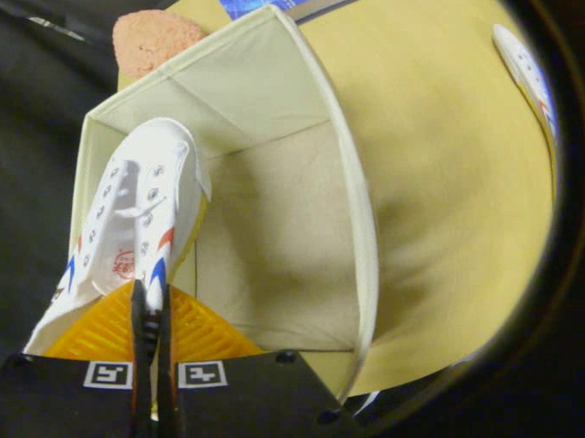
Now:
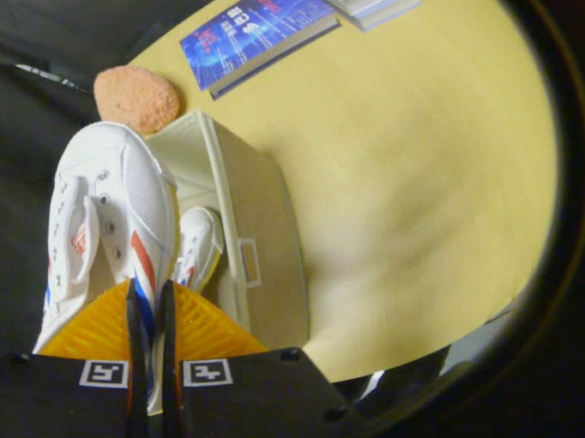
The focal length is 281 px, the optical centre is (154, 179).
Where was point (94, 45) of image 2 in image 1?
out of view
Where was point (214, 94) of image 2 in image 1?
hidden
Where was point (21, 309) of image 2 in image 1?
[1, 284]
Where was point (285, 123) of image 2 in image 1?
[340, 74]
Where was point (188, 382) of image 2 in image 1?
on the gripper
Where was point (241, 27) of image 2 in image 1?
out of view
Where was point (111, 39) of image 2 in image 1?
out of view
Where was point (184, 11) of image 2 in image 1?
out of view
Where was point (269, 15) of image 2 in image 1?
out of view
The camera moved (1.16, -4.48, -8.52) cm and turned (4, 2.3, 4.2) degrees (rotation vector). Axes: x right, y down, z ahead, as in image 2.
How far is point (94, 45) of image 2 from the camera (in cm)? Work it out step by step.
Same point in image 1: out of view, so can't triangulate
Depth ≈ 67.2 cm
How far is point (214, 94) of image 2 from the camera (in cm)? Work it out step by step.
Same point in image 1: hidden, so can't triangulate
Depth ≈ 44.8 cm
